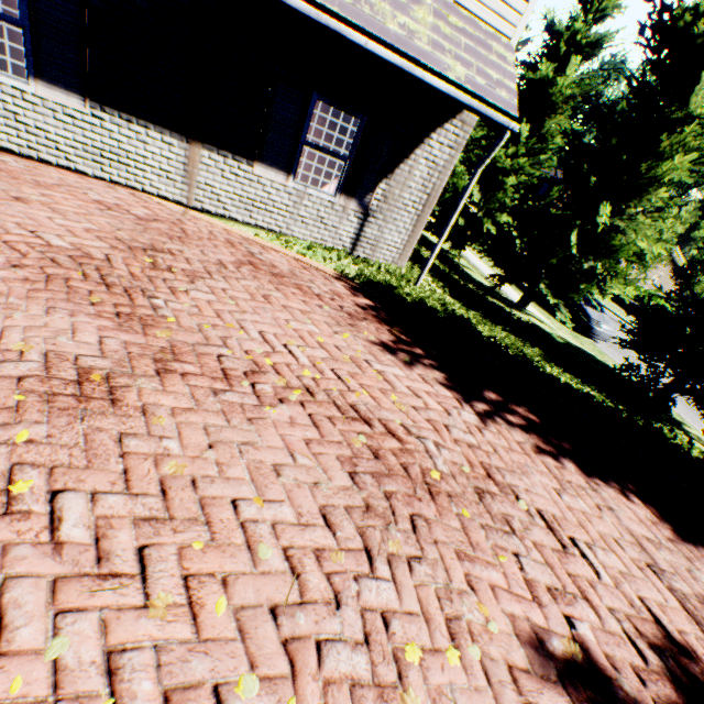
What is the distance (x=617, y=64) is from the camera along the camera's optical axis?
188 ft

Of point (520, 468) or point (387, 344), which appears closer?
point (520, 468)

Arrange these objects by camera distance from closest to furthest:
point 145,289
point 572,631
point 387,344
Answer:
point 572,631
point 145,289
point 387,344

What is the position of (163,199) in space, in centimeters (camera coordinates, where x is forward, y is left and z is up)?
(681, 365, 295)

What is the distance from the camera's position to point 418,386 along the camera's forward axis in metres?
4.43

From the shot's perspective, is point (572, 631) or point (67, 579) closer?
point (67, 579)

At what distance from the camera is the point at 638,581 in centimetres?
324

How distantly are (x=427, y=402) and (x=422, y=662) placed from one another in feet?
8.27

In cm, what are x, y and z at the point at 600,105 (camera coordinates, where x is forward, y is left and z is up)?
(1052, -741, 738)

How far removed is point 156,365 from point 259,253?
347 centimetres

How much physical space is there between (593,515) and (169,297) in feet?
17.4

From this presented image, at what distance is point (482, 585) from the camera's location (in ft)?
8.55

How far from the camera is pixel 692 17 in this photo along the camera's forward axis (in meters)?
8.60

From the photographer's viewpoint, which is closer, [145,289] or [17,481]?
[17,481]

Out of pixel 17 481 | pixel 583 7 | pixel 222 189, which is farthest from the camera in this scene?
pixel 583 7

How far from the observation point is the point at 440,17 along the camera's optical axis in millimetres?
5504

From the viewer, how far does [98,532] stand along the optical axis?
2025mm

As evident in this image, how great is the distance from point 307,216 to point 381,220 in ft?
5.29

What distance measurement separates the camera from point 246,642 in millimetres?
1847

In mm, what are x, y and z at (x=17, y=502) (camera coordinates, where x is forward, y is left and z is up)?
(2016, 1918, -860)

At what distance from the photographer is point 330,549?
239 cm

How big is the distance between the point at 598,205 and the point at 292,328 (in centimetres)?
1082

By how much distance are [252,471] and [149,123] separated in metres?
6.32
